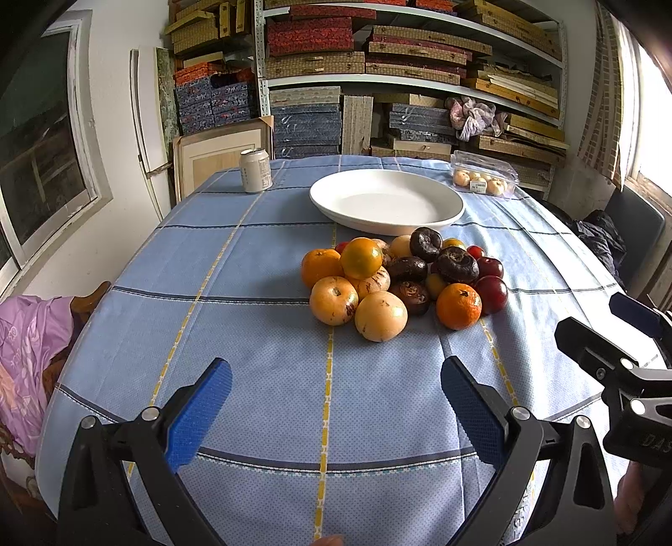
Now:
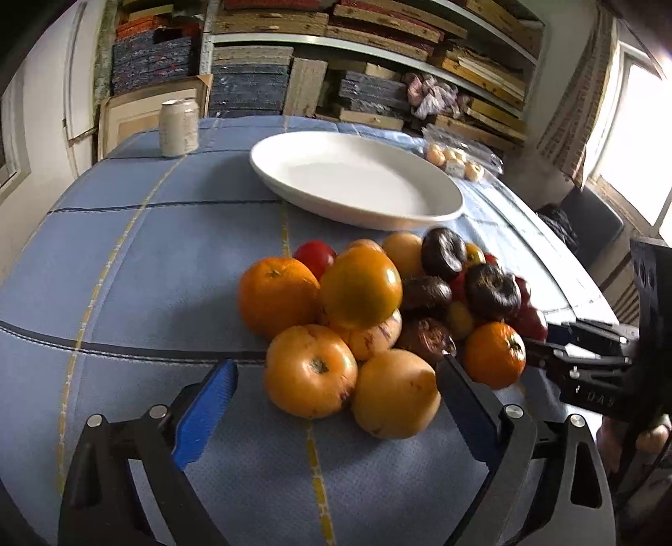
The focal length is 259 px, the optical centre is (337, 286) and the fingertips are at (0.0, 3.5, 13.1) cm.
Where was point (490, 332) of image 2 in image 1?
[450, 287]
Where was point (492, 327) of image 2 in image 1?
[452, 285]
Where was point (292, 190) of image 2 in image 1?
[336, 214]
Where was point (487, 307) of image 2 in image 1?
[449, 273]
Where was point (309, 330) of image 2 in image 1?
[334, 277]
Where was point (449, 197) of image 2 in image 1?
[454, 208]
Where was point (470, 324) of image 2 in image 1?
[440, 285]
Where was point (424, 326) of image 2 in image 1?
[406, 284]
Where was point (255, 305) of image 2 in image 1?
[310, 273]
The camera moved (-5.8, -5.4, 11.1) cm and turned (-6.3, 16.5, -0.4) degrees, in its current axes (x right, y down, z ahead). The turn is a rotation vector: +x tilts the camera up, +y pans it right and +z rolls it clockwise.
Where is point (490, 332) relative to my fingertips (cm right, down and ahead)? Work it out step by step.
In image 1: (450, 287)
Lens distortion: too large to triangulate
Depth by eye ≈ 14.0 cm
Right of the camera ≈ 9.6 cm
Down from the camera ≈ 2.9 cm
Offset = (right, down, depth) - fingertips = (9.6, 2.9, 14.0) - (0.0, 3.5, 13.1) = (9.6, -0.6, 0.9) cm
If I closed now, would that point be between the fingertips? no
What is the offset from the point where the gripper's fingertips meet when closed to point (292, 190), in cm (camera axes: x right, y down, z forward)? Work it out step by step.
In image 1: (336, 214)
Lens distortion: too large to triangulate
Depth by eye ≈ 19.6 cm
Right of the camera ≈ -3.6 cm
Down from the camera ≈ -7.7 cm
Offset = (right, down, depth) - fingertips = (-3.6, -7.7, 19.6) - (0.0, 3.5, 13.1) = (-3.6, -11.2, 6.5) cm
If I closed now, would that point be between the fingertips? no
